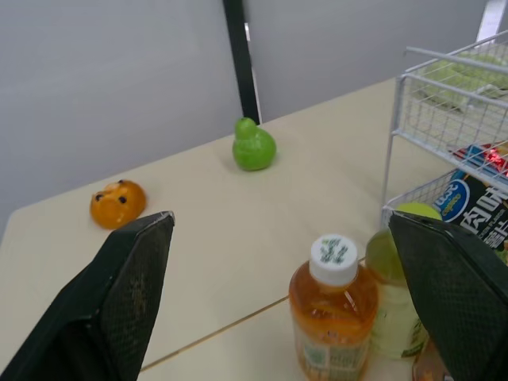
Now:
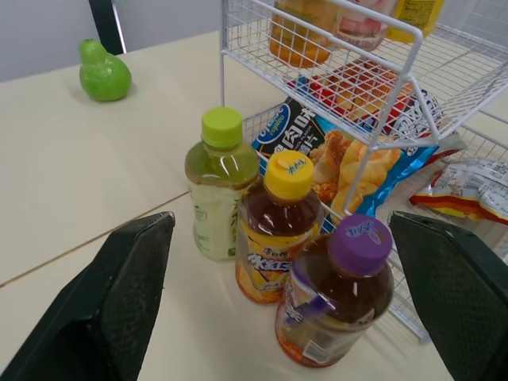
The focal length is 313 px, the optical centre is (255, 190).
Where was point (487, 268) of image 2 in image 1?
on the gripper
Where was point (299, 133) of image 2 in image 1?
[486, 217]
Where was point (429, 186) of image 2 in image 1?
out of view
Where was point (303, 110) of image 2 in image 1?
[489, 190]
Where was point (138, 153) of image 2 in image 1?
[287, 225]
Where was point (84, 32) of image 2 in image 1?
[230, 106]
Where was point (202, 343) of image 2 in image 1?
out of view
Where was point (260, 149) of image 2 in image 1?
hidden
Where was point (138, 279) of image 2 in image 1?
on the gripper
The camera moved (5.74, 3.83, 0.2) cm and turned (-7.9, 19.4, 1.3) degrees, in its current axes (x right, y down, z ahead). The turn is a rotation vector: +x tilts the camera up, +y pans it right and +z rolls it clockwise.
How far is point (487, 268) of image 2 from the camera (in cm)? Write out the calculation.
In image 1: it moves with the camera, so can't triangulate
Estimated depth ≈ 6.3 cm
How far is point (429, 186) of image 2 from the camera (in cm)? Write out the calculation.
In image 1: out of view, so can't triangulate
Estimated depth ≈ 36.0 cm
